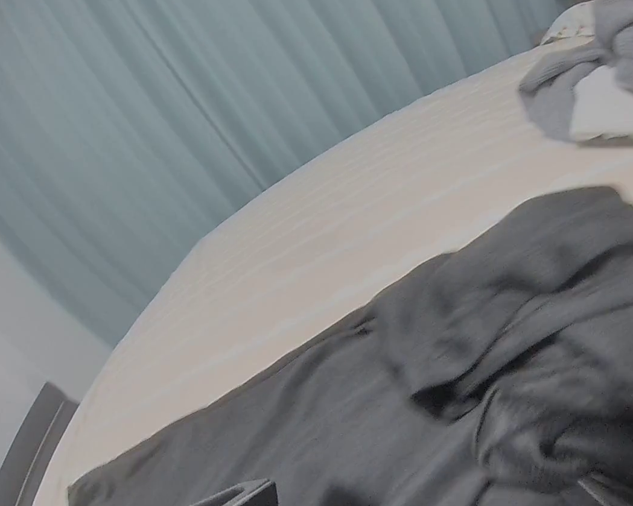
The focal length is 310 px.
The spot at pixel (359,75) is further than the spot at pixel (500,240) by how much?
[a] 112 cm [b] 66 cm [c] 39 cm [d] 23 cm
a

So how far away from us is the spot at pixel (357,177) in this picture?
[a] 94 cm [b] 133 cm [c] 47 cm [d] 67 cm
c

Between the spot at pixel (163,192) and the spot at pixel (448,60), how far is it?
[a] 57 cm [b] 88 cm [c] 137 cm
c

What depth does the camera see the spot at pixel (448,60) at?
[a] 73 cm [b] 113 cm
b

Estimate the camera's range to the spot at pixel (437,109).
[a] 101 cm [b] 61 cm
b

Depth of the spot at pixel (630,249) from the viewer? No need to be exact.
5 cm

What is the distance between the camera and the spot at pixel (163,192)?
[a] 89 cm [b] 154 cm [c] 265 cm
b

